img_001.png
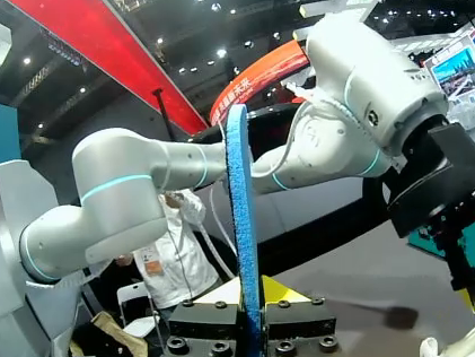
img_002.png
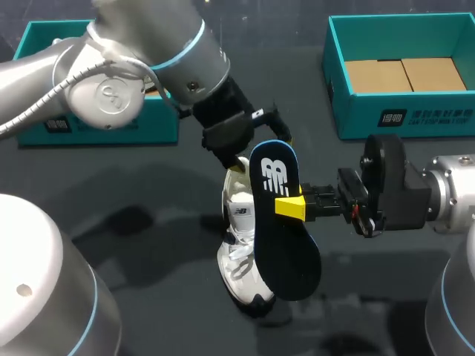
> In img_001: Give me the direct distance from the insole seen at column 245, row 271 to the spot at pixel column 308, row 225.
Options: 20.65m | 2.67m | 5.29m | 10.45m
2.67m
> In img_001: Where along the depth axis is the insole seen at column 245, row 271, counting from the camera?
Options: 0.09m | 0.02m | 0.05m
0.09m
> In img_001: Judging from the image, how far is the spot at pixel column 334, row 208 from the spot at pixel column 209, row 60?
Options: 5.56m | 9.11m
5.56m
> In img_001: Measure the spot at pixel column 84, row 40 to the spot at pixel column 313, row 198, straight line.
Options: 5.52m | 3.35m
5.52m
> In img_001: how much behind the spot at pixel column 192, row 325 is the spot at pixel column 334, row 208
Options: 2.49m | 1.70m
2.49m
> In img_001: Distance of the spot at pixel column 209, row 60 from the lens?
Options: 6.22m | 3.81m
6.22m
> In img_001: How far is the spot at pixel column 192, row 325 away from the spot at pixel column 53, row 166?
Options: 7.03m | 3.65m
7.03m
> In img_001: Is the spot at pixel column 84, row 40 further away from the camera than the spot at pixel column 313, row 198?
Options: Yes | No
Yes
